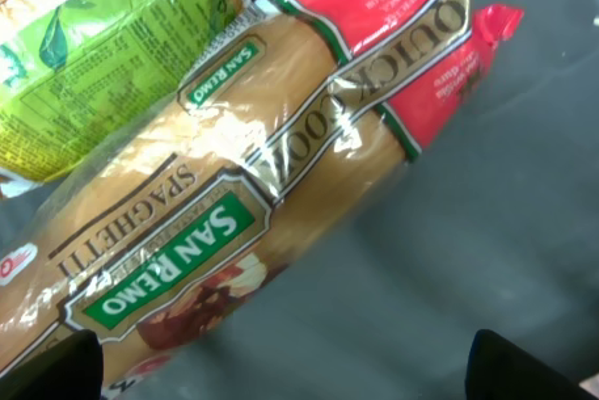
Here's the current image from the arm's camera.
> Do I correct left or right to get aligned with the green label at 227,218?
Left, as far as I can tell.
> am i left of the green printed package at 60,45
Nope
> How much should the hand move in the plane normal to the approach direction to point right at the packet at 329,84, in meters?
Aligning the claw with the packet at 329,84 in the end effector's frame takes 0.018 meters right and 0.047 meters up.
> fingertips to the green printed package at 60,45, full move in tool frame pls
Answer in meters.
Move the gripper 0.070 meters left, 0.058 meters up and 0.077 meters forward.
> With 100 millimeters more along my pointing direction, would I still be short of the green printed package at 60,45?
Nope
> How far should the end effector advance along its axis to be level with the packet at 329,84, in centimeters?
About 6.8 centimeters, forward only.
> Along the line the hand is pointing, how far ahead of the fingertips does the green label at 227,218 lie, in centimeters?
The green label at 227,218 is 5.4 centimeters ahead.
